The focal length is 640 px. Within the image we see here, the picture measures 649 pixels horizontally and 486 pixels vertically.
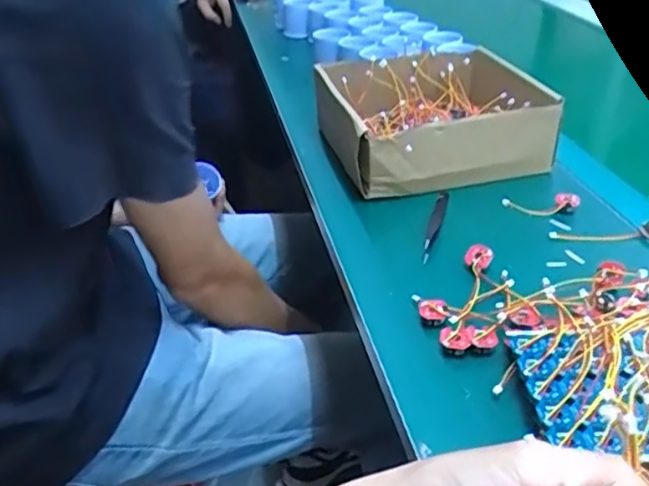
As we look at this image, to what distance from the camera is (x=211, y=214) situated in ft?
1.925

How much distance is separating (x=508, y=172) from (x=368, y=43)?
0.287 m

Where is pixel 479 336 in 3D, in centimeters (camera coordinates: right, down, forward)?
(10.0, 6.0, 40.9)

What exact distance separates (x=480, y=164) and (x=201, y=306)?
0.344m

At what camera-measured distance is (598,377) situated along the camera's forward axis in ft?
1.164

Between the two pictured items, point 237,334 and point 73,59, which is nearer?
point 73,59

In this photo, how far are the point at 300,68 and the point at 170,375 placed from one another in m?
0.481

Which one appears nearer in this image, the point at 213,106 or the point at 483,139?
the point at 483,139

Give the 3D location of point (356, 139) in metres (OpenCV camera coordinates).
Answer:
(0.027, -0.086, 0.532)

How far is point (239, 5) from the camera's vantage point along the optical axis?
1129 mm

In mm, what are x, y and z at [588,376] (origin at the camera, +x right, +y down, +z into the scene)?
(148, 75, 356)

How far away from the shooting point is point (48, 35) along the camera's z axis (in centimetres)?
44.4

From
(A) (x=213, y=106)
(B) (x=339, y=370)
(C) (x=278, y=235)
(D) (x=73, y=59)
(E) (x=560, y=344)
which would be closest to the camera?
(E) (x=560, y=344)

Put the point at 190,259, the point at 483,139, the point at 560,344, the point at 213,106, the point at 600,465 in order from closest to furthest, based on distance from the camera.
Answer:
the point at 600,465 → the point at 560,344 → the point at 483,139 → the point at 190,259 → the point at 213,106

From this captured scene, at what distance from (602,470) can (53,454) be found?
54.3 cm

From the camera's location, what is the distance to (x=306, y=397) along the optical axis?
2.179 feet

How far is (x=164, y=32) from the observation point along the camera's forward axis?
540 mm

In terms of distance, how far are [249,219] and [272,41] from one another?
30.3 centimetres

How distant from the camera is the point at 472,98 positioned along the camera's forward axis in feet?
2.319

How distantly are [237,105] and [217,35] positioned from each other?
160mm

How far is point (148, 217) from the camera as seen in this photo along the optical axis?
54.5 cm

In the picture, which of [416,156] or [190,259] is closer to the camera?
[416,156]

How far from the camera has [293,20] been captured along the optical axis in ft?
3.089
